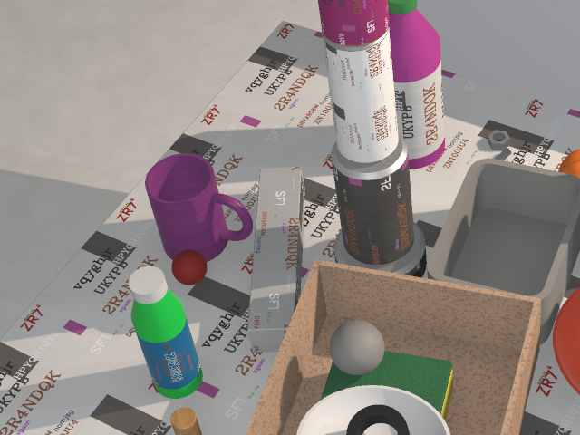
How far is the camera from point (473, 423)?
1093 mm

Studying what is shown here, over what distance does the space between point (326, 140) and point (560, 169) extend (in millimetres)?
252

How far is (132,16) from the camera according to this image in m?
2.546

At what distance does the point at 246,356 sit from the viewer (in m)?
1.173

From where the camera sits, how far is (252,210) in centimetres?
129.3

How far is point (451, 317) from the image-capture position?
113.4 centimetres

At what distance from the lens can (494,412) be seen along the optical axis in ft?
3.602

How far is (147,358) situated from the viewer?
3.668 ft

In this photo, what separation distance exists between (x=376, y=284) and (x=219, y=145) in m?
0.305

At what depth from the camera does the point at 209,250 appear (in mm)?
1246

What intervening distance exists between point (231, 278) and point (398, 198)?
0.204 m

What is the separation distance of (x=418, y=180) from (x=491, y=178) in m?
0.095

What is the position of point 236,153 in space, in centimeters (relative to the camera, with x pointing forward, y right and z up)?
(135.0, -5.6, 6.7)

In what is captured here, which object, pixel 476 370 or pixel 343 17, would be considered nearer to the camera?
pixel 343 17

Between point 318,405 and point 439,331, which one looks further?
point 439,331

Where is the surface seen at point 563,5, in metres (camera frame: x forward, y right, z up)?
(1.510, 0.320, 0.248)

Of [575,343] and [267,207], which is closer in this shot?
[575,343]
